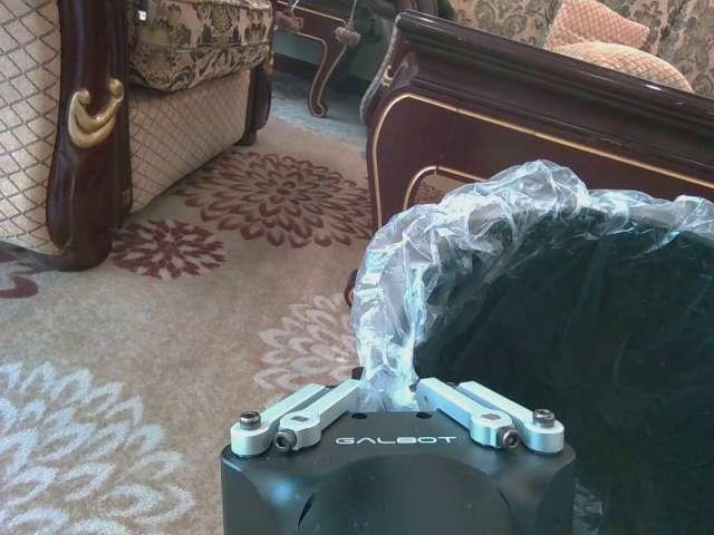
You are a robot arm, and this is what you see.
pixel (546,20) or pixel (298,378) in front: pixel (298,378)
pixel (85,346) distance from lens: 0.624 m
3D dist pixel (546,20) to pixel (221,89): 1.734 m
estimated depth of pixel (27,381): 0.556 m
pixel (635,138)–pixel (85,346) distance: 0.847 m
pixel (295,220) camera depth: 1.105 m
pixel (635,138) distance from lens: 0.632 m
